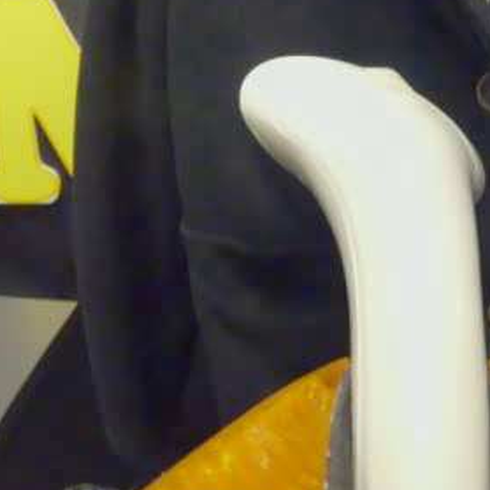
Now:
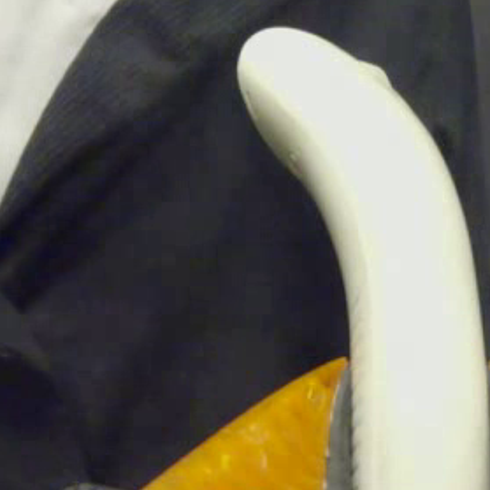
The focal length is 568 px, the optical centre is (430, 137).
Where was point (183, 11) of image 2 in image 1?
out of view
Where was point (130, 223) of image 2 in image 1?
out of view
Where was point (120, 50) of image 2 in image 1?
out of view
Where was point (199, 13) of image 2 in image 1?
out of view
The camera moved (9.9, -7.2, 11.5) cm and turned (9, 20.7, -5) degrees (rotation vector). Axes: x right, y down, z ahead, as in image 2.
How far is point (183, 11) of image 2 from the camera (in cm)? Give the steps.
Match in image 1: out of view, so can't triangulate
Depth ≈ 19.5 cm
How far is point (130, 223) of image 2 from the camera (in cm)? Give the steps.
Match in image 1: out of view, so can't triangulate
Depth ≈ 19.1 cm
